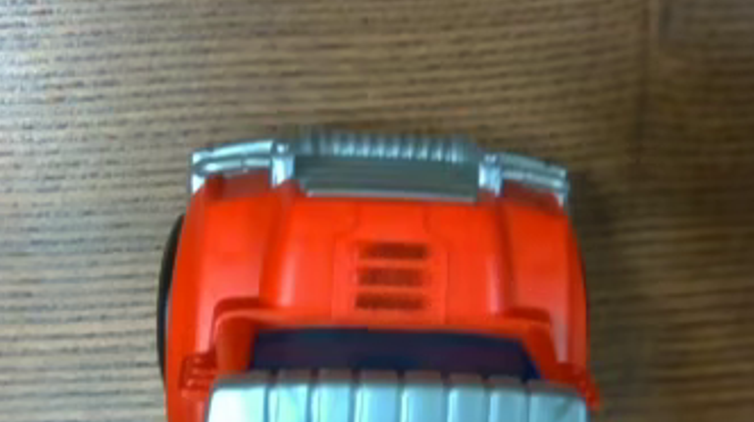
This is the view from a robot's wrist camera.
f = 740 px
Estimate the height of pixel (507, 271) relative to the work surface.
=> 0.043 m
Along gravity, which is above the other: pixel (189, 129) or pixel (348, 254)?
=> Pixel (348, 254)
